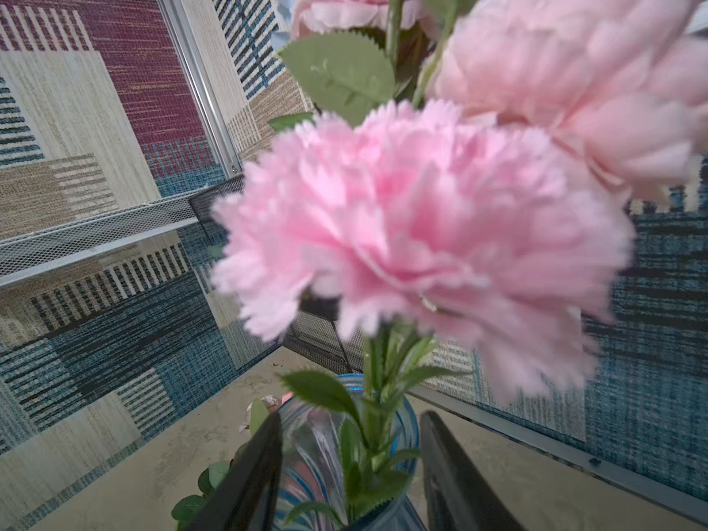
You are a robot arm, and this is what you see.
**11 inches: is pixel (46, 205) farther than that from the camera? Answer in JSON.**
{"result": true}

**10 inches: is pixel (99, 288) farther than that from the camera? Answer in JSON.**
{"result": true}

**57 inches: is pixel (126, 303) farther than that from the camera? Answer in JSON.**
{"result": false}

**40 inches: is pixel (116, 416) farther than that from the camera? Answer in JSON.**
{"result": false}

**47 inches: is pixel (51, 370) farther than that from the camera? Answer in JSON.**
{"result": false}

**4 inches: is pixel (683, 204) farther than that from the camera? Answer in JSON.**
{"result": true}

